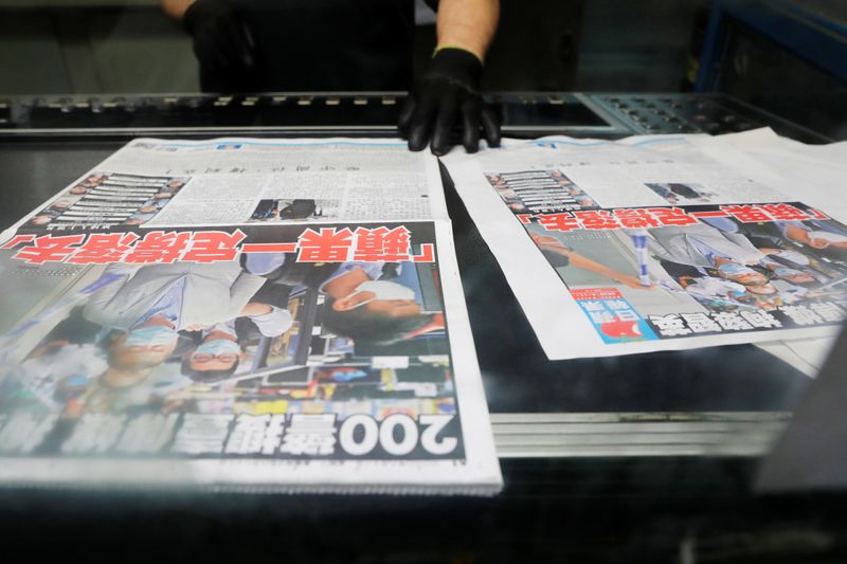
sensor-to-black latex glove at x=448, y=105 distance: 842 millimeters
